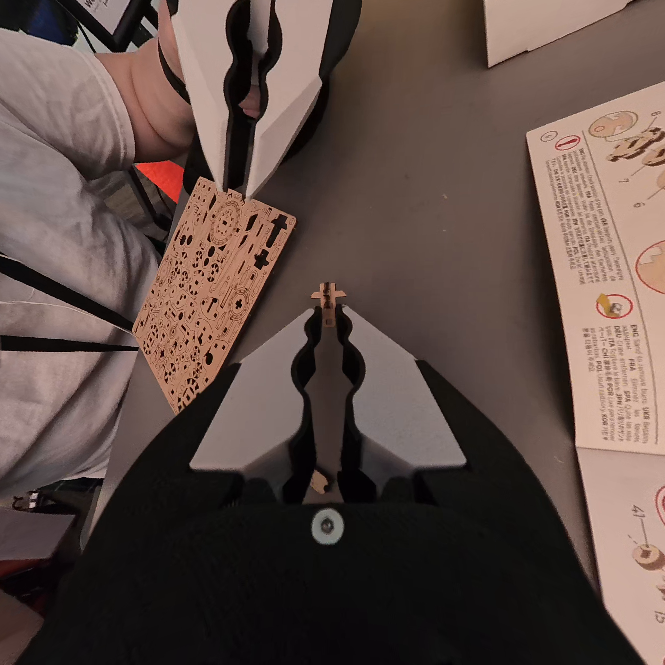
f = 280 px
[INFO] camera depth of the point at (185, 411): 0.078 m
[INFO] the point at (512, 286) distance to camera: 0.128 m
[INFO] more remote of the point at (98, 416) and the point at (335, 89): the point at (98, 416)
[INFO] the point at (495, 207) z distance from camera: 0.141 m
